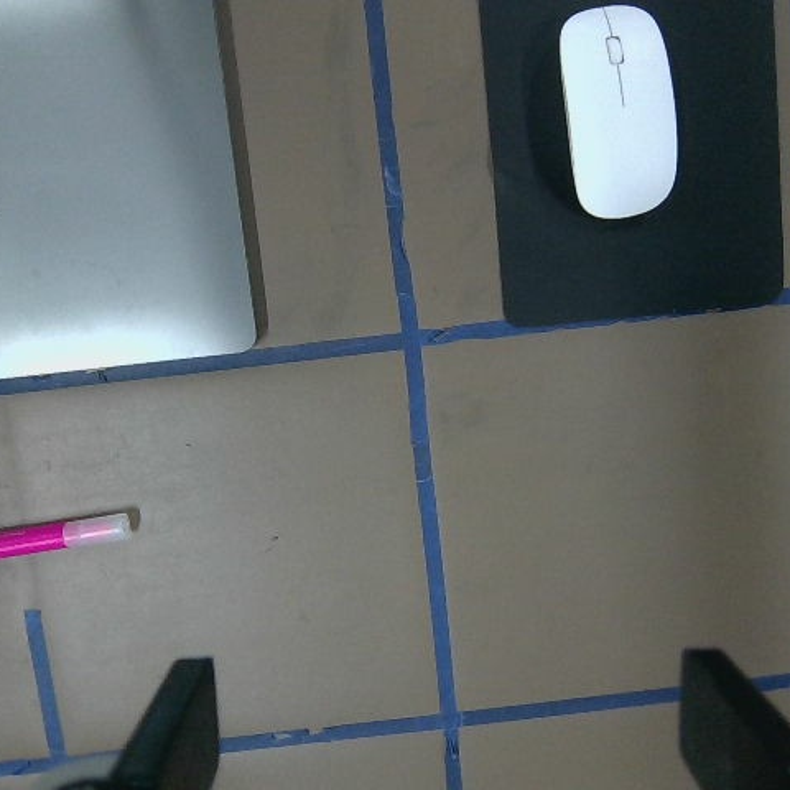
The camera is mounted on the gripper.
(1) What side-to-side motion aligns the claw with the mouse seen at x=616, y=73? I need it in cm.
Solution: 10.9 right
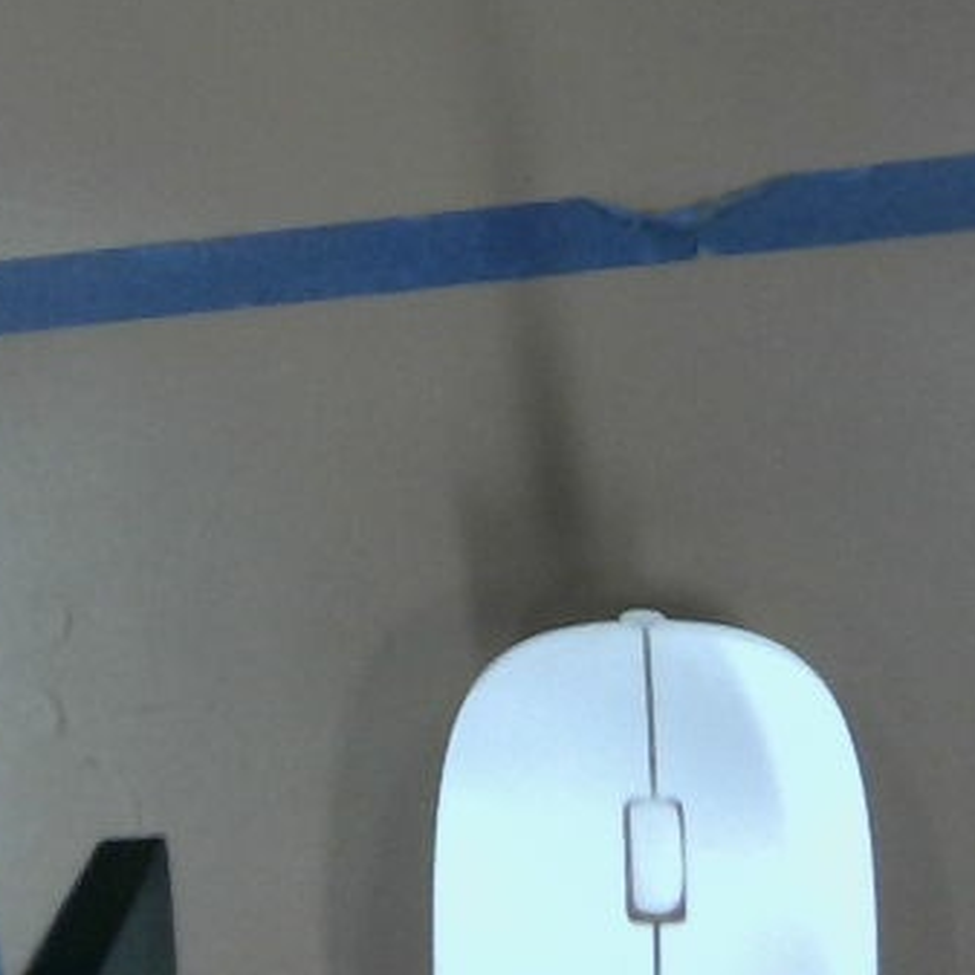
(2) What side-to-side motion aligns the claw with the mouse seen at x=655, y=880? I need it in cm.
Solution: 1.2 right
